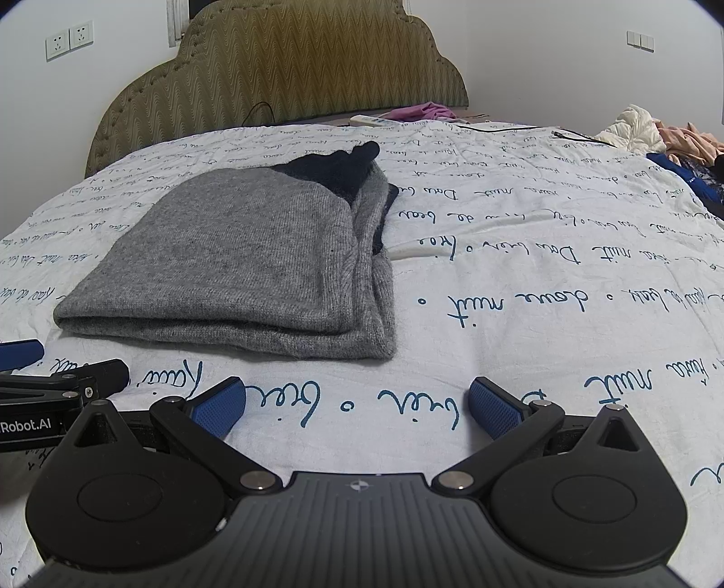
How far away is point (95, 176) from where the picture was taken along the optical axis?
1.757ft

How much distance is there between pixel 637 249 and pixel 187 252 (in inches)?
13.75

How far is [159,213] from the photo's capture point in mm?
234

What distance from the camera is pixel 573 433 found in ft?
0.241

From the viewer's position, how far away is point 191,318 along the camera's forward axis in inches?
5.73

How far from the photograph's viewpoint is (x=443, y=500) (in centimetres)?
5.2

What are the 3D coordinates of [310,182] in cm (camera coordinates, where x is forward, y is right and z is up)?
(22.2, -3.5, 8.6)

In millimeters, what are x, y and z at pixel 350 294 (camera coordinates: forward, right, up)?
(147, -5, 5)

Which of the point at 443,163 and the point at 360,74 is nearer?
the point at 443,163

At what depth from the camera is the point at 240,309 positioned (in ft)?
0.462

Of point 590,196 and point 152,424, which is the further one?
point 590,196

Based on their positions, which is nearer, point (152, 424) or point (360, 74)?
point (152, 424)

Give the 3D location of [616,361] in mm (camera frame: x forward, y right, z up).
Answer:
(129, 126, -28)

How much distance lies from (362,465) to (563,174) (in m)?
0.460

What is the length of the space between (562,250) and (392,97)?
1.571 m

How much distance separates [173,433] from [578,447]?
3.74 inches

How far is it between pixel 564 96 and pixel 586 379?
204.8 centimetres

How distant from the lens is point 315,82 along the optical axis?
112.7cm

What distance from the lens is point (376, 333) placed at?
13.7cm

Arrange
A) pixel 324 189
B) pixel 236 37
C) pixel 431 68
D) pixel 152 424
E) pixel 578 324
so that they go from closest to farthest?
pixel 152 424 < pixel 578 324 < pixel 324 189 < pixel 236 37 < pixel 431 68

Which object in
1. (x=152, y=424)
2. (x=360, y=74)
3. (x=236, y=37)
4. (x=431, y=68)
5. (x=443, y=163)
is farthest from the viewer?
(x=431, y=68)

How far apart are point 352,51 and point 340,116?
31.9 centimetres

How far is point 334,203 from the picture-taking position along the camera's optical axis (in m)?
0.196
